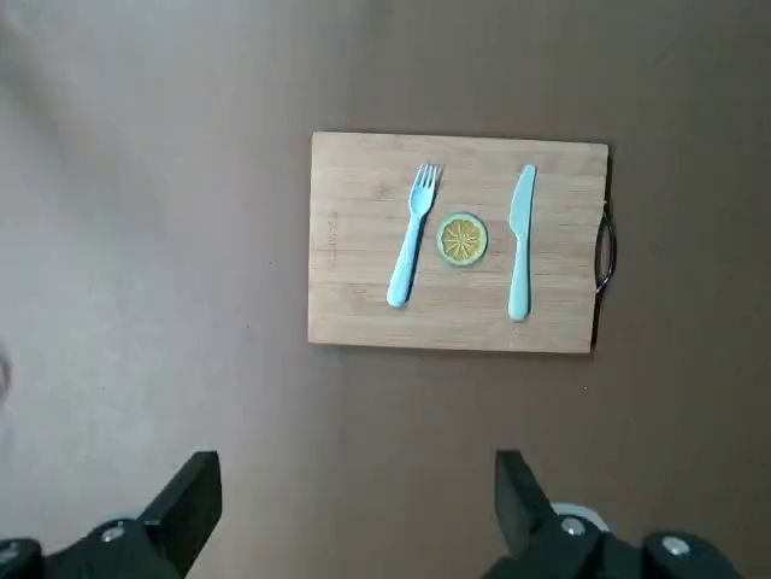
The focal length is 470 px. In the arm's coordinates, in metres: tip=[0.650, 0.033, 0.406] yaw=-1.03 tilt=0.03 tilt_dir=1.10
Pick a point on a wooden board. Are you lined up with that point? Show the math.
Wooden board: pixel (348, 303)
Going straight down, the gripper lands at: (386, 307)
Error right in the picture: about -0.043 m
Error up in the picture: about 0.005 m
Picture right, in the arm's axes = (cos(yaw), sin(yaw)) = (cos(-1.03), sin(-1.03)) = (0.515, -0.857)
Picture up, in the arm's axes = (-sin(yaw), cos(yaw)) = (0.857, 0.515)
Move = error right * picture right + error up * picture up = -0.043 * (0.515, -0.857) + 0.005 * (0.857, 0.515) = (-0.018, 0.039) m
New position = tip + move = (0.650, 0.033) + (-0.018, 0.039) = (0.632, 0.072) m
Distance to move = sqrt((-0.018)^2 + 0.039^2) = 0.043 m
Lined up (within 0.02 m)? 0.043 >= 0.02, so no
